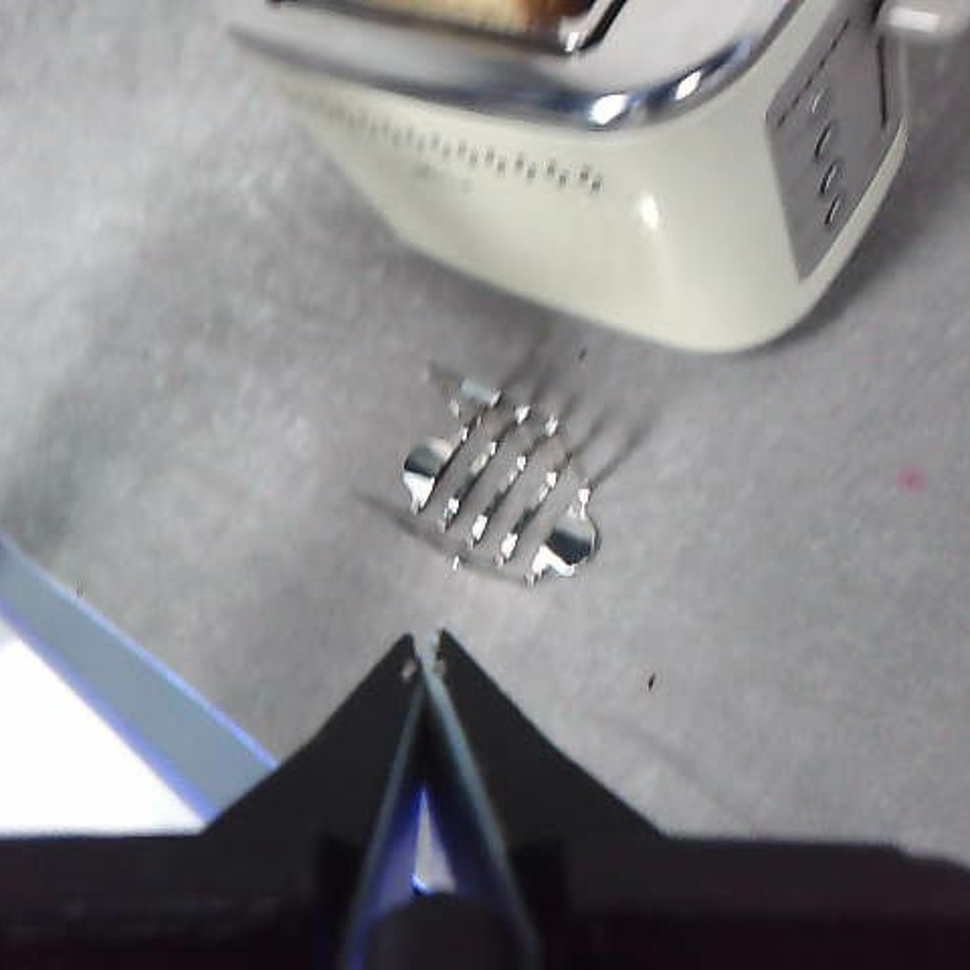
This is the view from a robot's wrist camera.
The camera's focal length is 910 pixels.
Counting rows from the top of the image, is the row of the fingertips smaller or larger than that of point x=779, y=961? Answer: Smaller
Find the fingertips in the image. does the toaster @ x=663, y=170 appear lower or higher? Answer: Higher
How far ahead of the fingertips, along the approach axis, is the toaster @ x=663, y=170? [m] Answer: 0.199 m
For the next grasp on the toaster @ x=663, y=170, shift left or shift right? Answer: Right
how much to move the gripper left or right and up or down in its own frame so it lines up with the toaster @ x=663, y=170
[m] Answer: 0.074 m to the right / 0.059 m up
